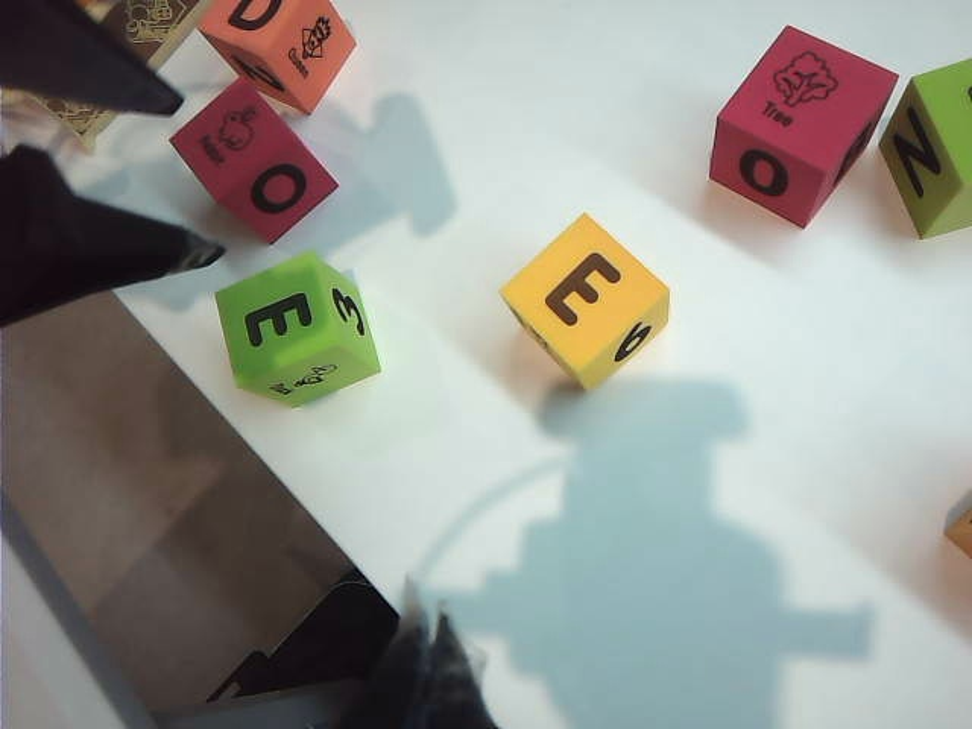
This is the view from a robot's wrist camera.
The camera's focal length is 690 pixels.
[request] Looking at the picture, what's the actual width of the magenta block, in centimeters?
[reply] 5.0
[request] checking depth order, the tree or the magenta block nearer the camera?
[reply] tree
